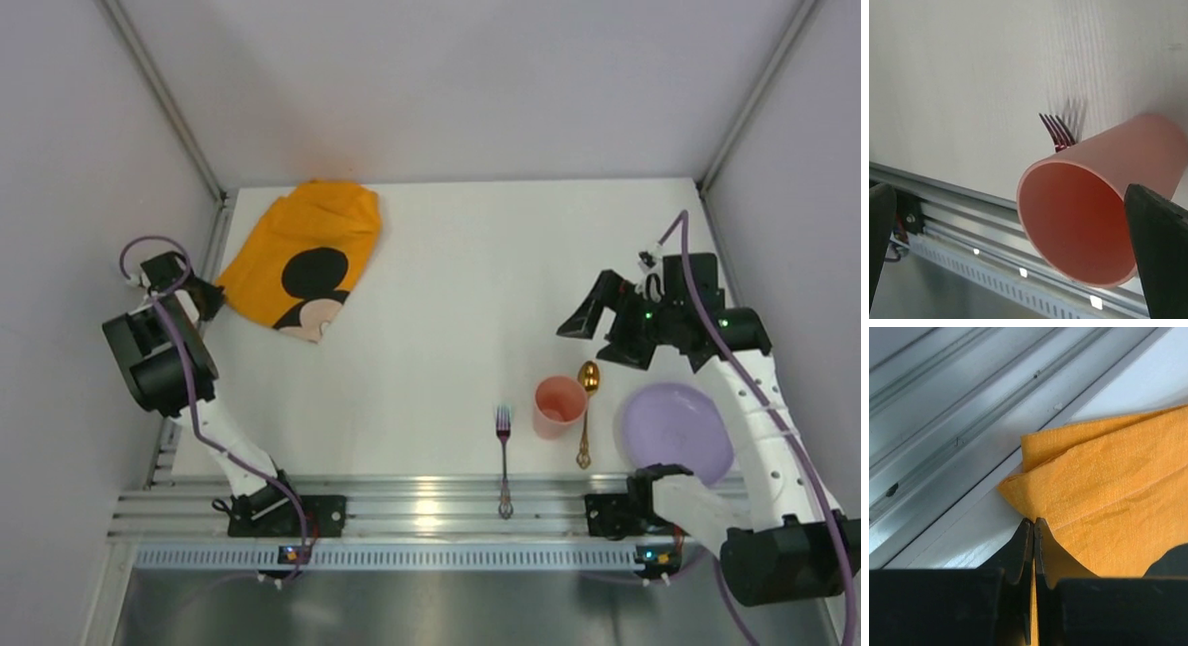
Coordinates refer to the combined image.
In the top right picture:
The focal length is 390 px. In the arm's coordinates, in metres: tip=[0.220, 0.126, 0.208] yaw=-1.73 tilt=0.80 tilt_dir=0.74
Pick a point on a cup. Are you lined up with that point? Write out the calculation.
Cup: pixel (1103, 200)
Where the gripper would land if it went straight down: (1175, 82)
Error right in the image ≈ -0.018 m
Error up in the image ≈ -0.080 m
Image right, in the arm's axes = (cos(yaw), sin(yaw)) = (cos(-1.73), sin(-1.73)) = (-0.159, -0.987)
Image up, in the arm's axes = (-sin(yaw), cos(yaw)) = (0.987, -0.159)
Move = error right × image right + error up × image up = -0.018 × (-0.159, -0.987) + (-0.080) × (0.987, -0.159) = (-0.076, 0.030) m
Goal = tip + move = (0.220, 0.126) + (-0.076, 0.030) = (0.144, 0.156) m
Distance to move = √((-0.076)² + 0.030²) = 0.082 m
Lined up (within 0.02 m)? 0.082 ≥ 0.02, so no
